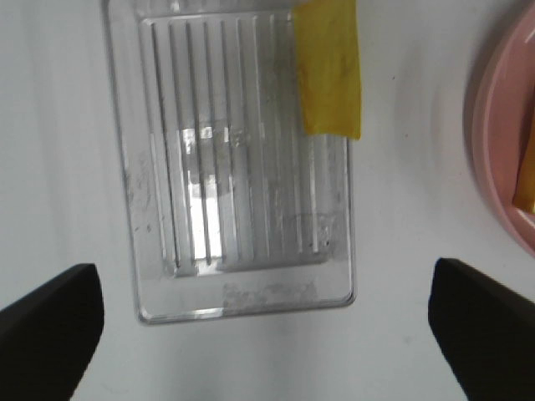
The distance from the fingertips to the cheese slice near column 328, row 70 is 16 cm.
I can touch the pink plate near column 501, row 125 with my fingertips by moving 16 cm to the right, 1 cm up and 17 cm forward.
